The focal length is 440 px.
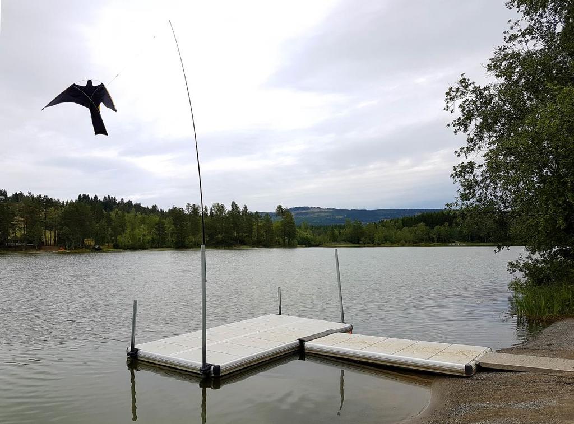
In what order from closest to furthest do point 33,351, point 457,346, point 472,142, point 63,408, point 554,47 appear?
1. point 63,408
2. point 457,346
3. point 33,351
4. point 554,47
5. point 472,142

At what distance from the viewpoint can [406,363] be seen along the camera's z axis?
8.47 m

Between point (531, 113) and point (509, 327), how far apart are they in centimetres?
662

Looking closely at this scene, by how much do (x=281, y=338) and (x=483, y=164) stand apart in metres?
10.8

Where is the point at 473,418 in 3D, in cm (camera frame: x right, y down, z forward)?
(245, 272, 573)

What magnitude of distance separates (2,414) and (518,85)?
16.7 metres

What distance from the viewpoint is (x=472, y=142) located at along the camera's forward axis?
57.0 feet

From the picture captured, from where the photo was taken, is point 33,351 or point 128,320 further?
point 128,320

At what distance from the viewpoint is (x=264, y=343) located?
1016 cm

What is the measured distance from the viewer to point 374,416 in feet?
22.3

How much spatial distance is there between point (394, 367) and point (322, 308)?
9421 millimetres

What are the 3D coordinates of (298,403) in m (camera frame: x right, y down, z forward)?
(0.20, 3.27, 7.45)

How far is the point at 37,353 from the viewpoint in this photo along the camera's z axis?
11211 mm

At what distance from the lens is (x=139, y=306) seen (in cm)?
1912

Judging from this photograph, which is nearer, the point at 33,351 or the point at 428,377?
the point at 428,377

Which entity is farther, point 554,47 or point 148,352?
point 554,47

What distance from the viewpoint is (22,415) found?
23.3 ft

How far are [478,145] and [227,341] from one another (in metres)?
12.7

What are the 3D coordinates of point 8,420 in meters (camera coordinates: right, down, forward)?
(-4.42, 3.30, 6.91)

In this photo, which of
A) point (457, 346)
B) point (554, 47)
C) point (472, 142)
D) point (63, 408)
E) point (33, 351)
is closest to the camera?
point (63, 408)

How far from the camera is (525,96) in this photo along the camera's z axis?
15281 mm

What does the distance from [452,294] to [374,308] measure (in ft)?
21.9

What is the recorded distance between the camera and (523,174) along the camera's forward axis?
12.5m
